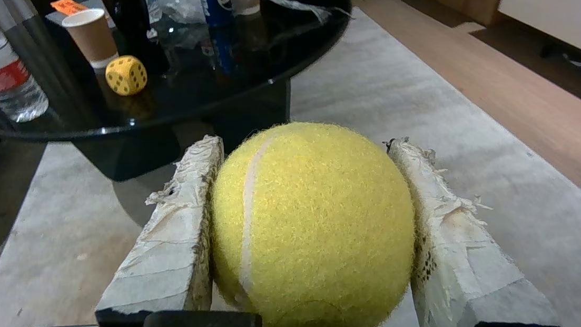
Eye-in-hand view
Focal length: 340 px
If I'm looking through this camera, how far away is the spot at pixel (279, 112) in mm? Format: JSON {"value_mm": 878}
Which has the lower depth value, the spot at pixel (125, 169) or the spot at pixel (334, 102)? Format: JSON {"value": "spot at pixel (125, 169)"}
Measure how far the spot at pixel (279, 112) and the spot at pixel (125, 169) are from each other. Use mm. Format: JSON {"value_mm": 537}
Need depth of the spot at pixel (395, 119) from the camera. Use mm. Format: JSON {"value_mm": 1137}
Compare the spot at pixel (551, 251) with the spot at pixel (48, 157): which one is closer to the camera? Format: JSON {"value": "spot at pixel (551, 251)"}
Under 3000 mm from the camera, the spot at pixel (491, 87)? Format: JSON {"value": true}
